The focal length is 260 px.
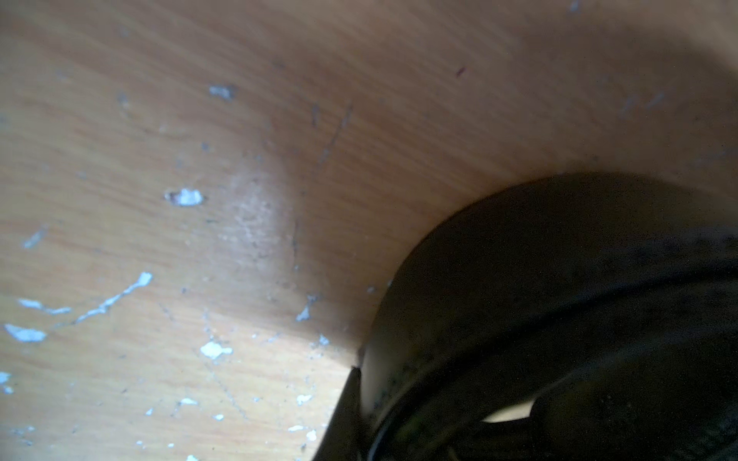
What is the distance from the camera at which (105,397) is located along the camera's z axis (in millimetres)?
95

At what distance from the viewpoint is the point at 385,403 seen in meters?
0.060

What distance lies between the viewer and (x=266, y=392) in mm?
104

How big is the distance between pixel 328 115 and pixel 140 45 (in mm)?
34

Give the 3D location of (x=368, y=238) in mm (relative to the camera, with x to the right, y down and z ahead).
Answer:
(-1, 2, 71)

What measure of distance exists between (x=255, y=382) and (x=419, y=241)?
0.082 meters

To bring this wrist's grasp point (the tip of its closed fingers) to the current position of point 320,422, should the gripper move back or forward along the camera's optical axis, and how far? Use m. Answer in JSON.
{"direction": "forward", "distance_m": 0.025}

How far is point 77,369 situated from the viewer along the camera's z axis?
8.6cm

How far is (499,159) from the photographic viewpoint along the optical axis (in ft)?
0.208

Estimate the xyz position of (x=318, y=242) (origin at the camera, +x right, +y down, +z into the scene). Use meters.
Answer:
(-0.014, 0.003, 0.070)

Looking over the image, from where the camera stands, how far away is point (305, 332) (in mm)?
88

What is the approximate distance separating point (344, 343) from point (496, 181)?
0.230 feet

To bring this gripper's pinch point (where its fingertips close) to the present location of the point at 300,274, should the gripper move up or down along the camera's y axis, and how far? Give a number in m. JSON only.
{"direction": "up", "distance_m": 0.038}

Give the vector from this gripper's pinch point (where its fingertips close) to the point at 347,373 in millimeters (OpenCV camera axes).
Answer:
(-10, 3, 7)

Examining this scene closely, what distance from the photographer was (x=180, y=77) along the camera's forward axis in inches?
1.91

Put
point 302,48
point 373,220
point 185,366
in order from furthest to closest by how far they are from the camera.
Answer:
point 185,366
point 373,220
point 302,48

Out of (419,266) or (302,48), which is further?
(419,266)

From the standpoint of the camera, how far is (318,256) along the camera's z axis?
72 millimetres

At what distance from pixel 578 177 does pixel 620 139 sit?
1.3 cm

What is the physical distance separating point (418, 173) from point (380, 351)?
45mm

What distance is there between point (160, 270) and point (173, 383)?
52 mm

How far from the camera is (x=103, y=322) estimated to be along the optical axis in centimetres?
7.7

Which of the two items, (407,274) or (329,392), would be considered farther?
(329,392)

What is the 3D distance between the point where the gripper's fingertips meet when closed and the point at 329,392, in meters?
0.026

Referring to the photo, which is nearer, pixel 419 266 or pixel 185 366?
pixel 419 266

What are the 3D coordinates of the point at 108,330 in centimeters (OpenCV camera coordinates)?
(-8.0, 2.9, 7.8)

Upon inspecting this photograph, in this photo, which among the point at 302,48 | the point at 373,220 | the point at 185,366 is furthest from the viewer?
the point at 185,366
